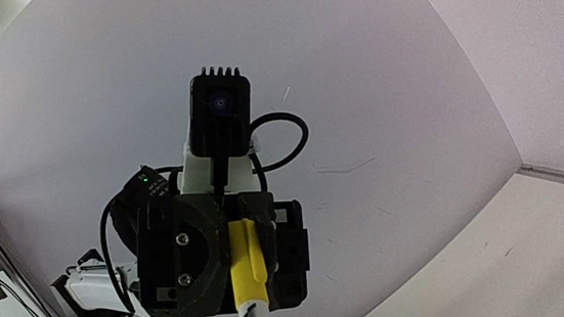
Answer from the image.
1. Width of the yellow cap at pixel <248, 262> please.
11 millimeters, roughly.
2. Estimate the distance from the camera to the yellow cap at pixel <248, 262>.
Estimated at 120 millimeters.
